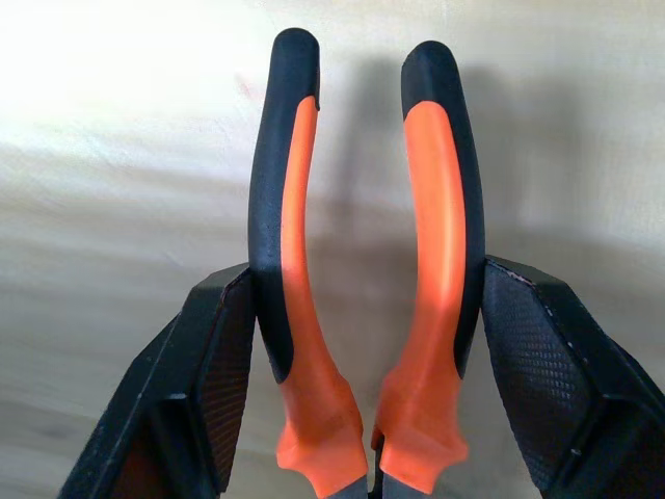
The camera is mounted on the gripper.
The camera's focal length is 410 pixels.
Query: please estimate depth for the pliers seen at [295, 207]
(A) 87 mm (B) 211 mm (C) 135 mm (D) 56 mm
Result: (A)
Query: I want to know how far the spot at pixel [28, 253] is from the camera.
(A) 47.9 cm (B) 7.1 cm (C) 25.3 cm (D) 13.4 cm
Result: (D)
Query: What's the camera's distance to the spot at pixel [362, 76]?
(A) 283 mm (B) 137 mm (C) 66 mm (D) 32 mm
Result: (B)
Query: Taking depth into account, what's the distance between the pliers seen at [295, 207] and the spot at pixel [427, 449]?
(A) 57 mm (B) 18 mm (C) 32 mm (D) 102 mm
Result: (A)
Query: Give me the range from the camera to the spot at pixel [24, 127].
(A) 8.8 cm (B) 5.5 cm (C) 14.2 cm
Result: (C)
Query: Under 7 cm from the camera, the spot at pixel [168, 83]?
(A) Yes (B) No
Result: (B)
